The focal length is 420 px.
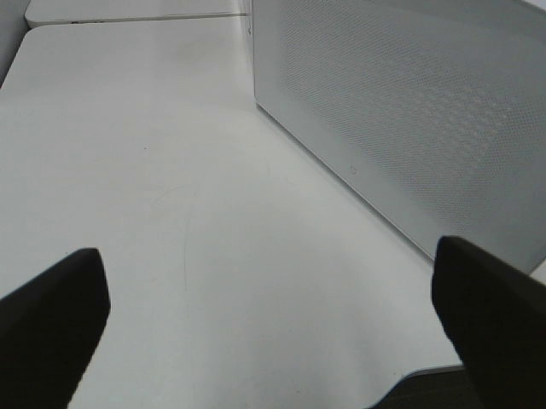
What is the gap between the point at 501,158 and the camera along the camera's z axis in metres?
0.282

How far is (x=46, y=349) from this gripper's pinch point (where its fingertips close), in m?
0.057

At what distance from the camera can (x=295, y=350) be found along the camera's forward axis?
33.7cm

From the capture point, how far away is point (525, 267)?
0.306m

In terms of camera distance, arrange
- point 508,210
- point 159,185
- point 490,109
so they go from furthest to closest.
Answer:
point 159,185 → point 508,210 → point 490,109

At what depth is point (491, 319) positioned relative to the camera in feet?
0.315

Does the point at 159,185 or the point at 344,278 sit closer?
the point at 344,278

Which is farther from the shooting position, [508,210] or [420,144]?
[420,144]

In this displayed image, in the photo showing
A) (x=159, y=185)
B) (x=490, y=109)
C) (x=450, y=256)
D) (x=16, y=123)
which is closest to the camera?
(x=450, y=256)

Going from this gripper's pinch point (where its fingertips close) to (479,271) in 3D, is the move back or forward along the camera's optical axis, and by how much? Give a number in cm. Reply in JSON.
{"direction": "back", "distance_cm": 2.1}

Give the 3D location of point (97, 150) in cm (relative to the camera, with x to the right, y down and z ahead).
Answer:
(-20.2, -4.1, 49.2)

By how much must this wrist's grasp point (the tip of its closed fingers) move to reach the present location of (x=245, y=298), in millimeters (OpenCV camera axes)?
(-23, 66, 246)

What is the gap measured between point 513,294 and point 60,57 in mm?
677

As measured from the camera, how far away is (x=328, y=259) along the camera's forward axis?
15.46 inches

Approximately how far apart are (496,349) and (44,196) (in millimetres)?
454

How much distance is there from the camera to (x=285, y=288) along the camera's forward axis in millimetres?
373

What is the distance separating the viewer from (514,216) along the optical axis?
0.962 feet

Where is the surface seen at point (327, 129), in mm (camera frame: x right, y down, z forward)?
(58, -59, 435)

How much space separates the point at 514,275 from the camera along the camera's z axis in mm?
95

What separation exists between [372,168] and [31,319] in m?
0.350

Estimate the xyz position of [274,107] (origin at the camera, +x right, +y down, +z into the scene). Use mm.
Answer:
(3, -95, 509)

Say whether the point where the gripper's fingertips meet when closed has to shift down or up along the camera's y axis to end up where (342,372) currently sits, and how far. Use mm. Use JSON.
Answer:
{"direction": "down", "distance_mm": 112}

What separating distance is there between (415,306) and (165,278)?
8.66 inches

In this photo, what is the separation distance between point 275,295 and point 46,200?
26.0 cm

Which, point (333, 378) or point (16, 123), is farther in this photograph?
point (16, 123)

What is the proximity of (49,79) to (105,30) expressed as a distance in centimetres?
14.0

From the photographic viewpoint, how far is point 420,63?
0.992ft
